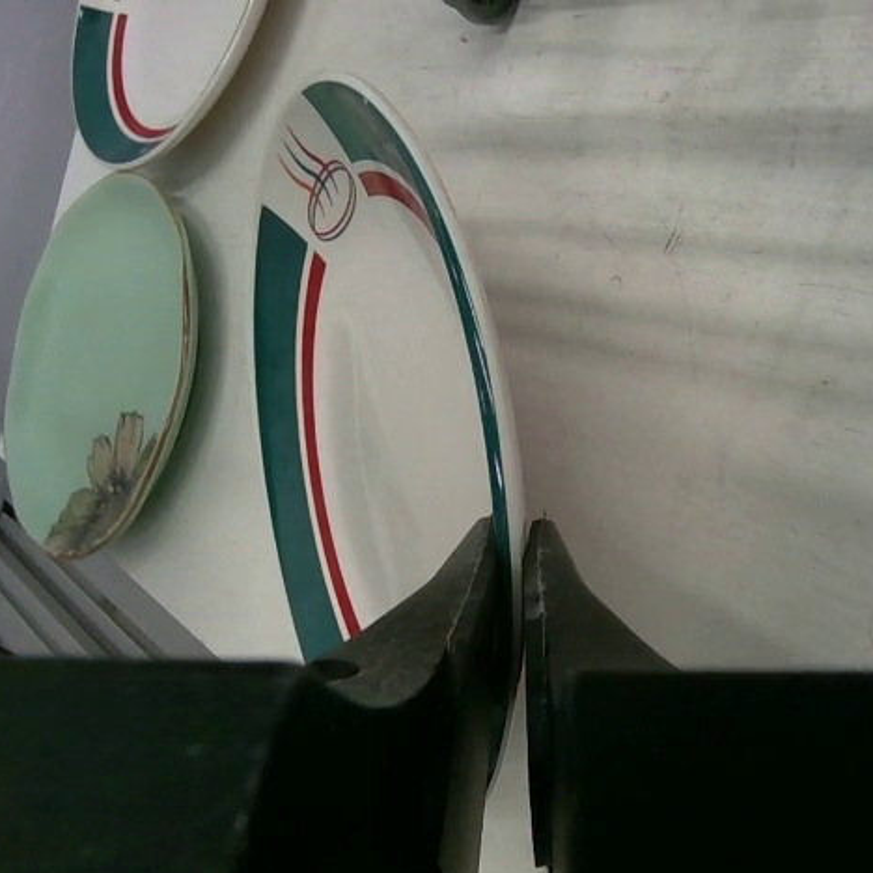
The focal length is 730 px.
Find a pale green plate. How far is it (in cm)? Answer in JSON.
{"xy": [109, 321], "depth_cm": 38.3}
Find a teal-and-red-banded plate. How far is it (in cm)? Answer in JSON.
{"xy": [155, 60], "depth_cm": 39.1}
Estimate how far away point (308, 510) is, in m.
0.248
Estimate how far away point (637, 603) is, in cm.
20.1
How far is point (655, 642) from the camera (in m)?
0.196
